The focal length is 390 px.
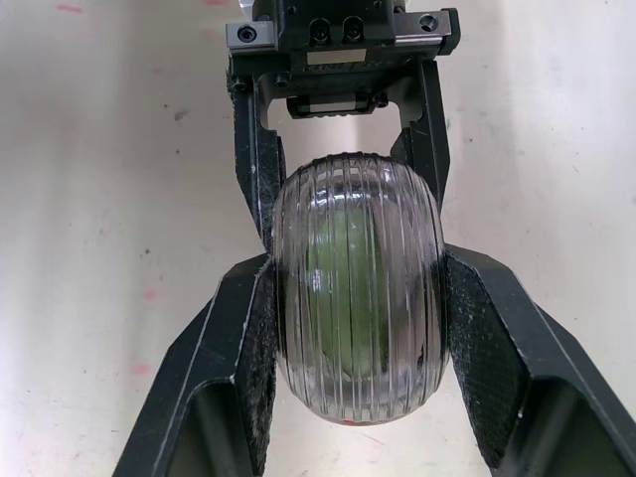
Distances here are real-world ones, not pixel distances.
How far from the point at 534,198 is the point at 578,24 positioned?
107 mm

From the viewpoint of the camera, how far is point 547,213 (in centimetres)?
19.6

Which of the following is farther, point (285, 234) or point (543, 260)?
point (543, 260)

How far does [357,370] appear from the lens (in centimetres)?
8.4

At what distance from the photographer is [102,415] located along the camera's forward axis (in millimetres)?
183

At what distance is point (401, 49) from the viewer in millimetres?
123

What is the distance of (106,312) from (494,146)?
0.21 meters

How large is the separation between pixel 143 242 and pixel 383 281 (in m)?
0.15

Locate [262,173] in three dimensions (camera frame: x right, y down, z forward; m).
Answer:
(-0.017, -0.020, 0.119)

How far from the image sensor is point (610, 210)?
7.69 inches

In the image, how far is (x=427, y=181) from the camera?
12.0cm

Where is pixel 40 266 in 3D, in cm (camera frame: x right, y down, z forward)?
(-14.3, 1.4, 19.7)

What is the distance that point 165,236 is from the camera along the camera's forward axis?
19.8cm

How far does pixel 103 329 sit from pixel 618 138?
0.921 feet

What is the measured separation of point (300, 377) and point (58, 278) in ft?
0.55

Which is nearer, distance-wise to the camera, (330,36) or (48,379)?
(330,36)

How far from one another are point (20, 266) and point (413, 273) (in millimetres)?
207

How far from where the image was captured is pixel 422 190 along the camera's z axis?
0.328 feet

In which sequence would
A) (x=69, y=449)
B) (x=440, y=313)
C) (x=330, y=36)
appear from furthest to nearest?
(x=69, y=449) > (x=330, y=36) > (x=440, y=313)

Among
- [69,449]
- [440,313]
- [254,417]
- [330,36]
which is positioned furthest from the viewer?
[69,449]

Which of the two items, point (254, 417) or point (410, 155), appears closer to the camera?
point (254, 417)

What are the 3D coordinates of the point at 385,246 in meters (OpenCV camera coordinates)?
(0.014, 0.002, 0.086)

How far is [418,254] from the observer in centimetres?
8.8
